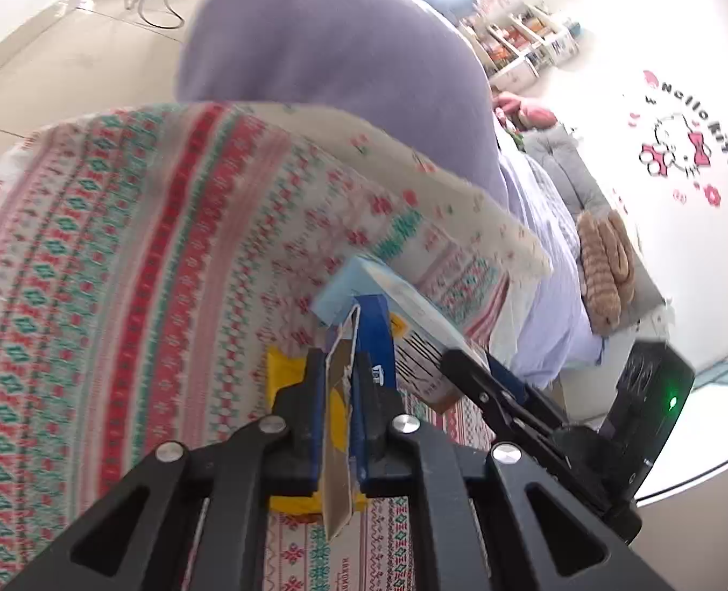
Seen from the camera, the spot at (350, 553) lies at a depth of 169mm.
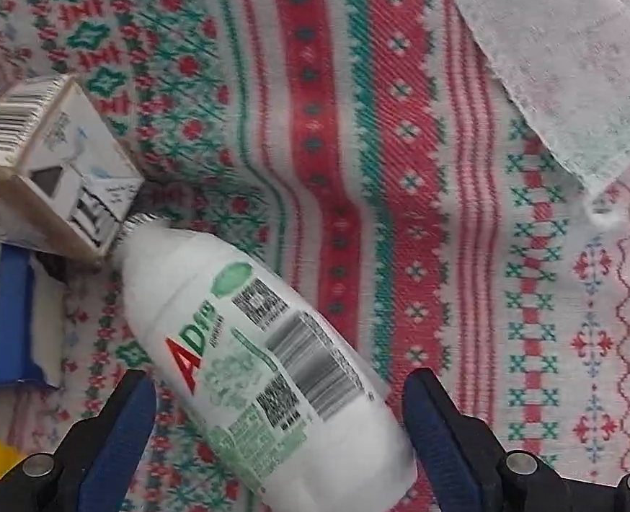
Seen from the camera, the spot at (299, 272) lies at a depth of 176mm.
